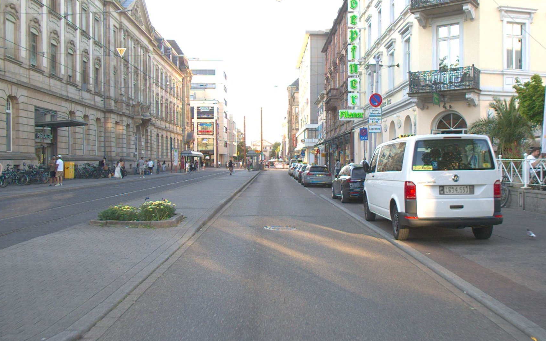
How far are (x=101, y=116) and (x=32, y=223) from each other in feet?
137

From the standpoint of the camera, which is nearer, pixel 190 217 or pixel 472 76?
pixel 190 217

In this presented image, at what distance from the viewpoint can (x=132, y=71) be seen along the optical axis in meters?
60.6

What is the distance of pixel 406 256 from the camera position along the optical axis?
814cm

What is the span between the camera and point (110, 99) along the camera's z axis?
52.9 metres

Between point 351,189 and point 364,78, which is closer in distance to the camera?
point 351,189

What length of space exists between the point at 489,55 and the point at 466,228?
15507 mm

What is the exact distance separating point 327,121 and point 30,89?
3905cm

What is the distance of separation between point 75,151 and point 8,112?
10.5 meters

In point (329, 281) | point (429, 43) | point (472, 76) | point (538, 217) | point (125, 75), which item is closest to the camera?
point (329, 281)

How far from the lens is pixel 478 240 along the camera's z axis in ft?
31.1

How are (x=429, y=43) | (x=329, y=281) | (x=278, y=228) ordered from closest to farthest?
(x=329, y=281)
(x=278, y=228)
(x=429, y=43)

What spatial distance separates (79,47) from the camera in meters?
45.9

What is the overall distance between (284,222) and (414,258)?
5.18 m

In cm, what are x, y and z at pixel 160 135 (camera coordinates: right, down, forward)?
(-1706, -502, 7908)

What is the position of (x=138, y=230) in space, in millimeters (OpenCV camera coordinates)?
(-2804, 1186, 10882)

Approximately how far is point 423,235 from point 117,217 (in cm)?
682

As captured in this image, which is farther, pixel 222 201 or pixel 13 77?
pixel 13 77

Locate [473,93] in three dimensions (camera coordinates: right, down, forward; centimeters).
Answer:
(890, -328, 2280)

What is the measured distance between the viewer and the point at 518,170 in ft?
50.7

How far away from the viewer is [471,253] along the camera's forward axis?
325 inches

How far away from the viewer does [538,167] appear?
15.2 metres

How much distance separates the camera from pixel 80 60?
46203 mm
